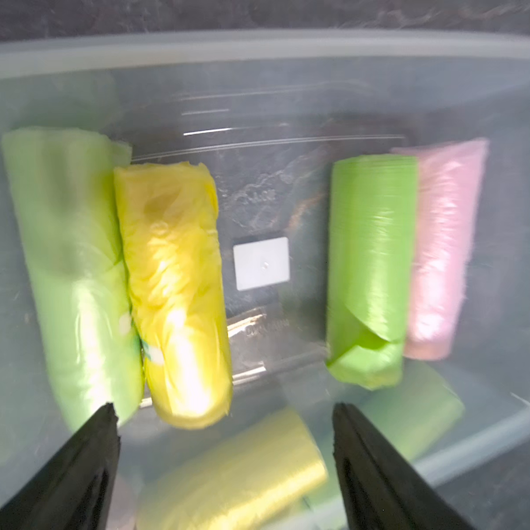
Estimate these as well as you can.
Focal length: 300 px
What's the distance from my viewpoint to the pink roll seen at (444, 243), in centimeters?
Around 19.3 centimeters.

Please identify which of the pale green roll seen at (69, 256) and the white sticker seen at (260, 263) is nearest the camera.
The pale green roll, I think.

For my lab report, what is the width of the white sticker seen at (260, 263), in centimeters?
Probably around 4.0 centimeters.

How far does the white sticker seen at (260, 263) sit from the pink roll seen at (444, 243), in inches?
I'd say 4.7 inches.

